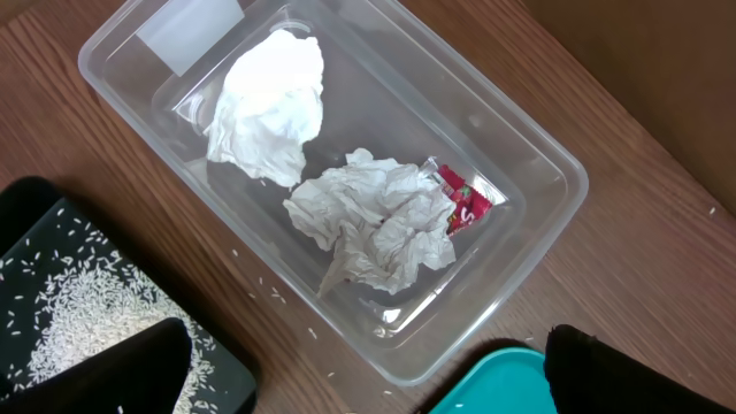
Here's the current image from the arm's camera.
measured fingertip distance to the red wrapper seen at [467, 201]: 22.3 centimetres
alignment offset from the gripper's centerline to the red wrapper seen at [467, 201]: right by 7.9 centimetres; down by 5.5 centimetres
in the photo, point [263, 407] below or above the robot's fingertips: below
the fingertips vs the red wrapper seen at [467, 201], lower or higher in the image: lower
